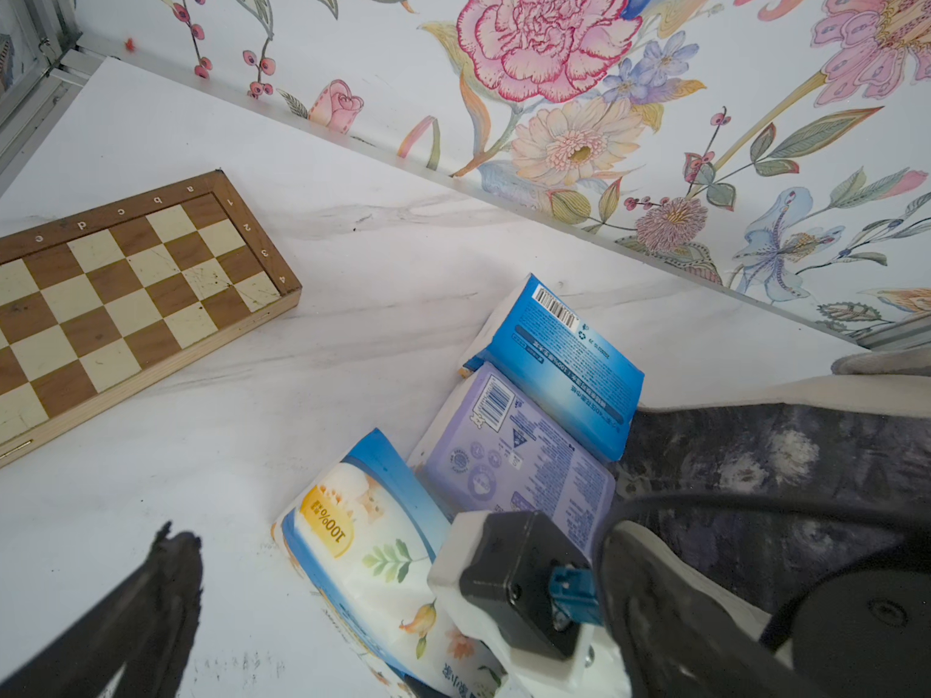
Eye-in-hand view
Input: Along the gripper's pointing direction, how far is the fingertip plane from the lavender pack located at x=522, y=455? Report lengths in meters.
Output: 0.162 m ahead.
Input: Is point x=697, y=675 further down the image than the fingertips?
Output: Yes.
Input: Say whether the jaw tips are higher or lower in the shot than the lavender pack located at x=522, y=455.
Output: In the shot, the jaw tips appear lower than the lavender pack located at x=522, y=455.
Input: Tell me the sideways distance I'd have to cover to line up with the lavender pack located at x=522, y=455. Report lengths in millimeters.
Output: That's 85 mm right.
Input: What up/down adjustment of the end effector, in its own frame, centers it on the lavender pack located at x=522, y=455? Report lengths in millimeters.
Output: It's 124 mm down in the gripper's frame.
